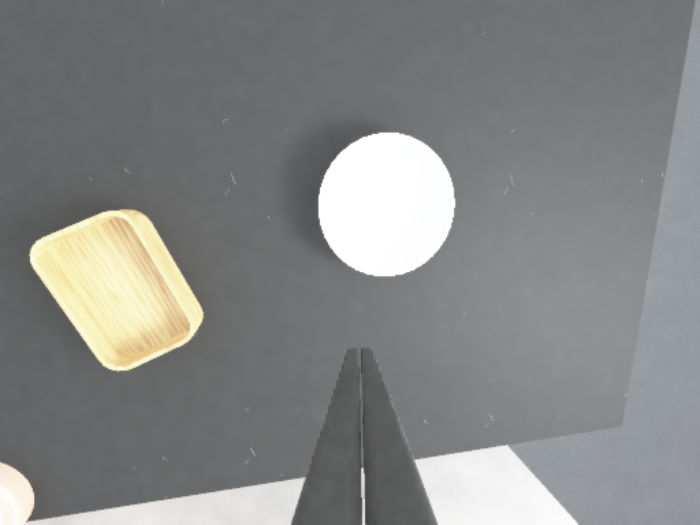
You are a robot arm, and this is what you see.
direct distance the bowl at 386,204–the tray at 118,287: 25.3 cm
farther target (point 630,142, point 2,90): Point 630,142
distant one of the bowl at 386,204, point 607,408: Point 607,408
